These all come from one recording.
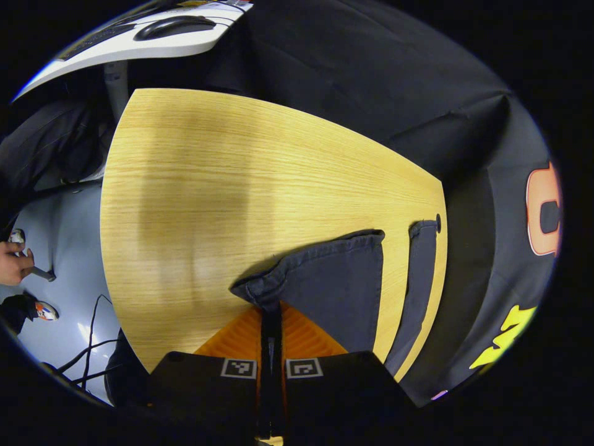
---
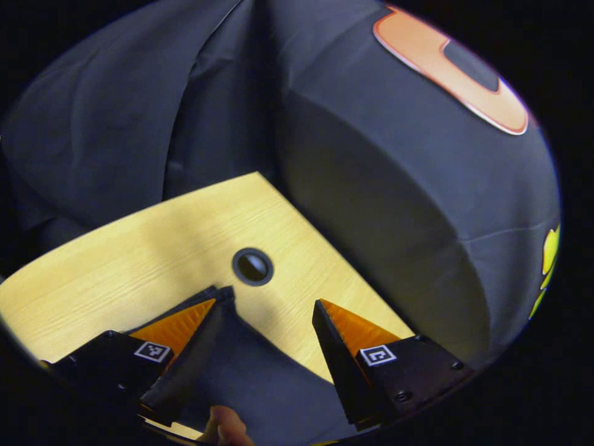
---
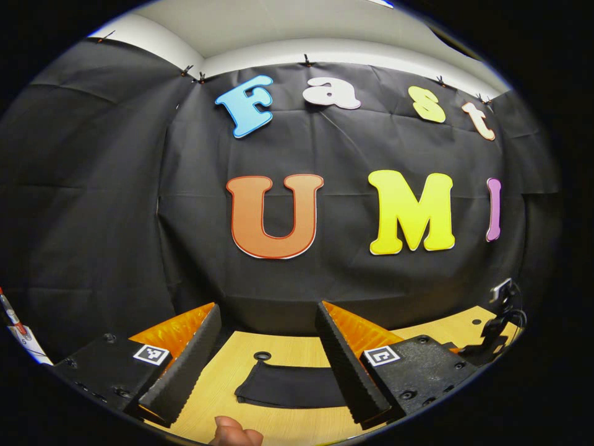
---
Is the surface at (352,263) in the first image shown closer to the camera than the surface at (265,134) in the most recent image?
Yep
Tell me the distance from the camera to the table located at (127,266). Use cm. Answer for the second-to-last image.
15.0 cm
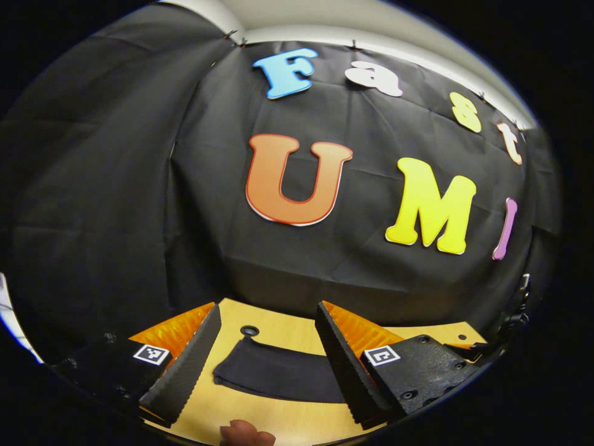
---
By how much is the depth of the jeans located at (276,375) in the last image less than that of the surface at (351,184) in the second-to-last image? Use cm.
29.8 cm
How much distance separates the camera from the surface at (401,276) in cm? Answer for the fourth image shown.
55.9 cm
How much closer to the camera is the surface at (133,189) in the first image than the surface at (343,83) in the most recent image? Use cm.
44.5 cm
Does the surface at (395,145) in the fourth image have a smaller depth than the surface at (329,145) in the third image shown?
Yep
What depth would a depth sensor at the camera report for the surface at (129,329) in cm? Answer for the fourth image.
42.3 cm
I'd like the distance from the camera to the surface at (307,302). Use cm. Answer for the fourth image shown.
60.1 cm
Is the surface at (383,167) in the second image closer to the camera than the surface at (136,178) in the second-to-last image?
Yep
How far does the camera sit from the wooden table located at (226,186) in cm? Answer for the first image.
13.1 cm
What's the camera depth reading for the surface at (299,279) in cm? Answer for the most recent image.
58.7 cm
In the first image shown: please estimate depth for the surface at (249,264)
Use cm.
13.6 cm
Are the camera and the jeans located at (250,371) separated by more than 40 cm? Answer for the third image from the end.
Nope
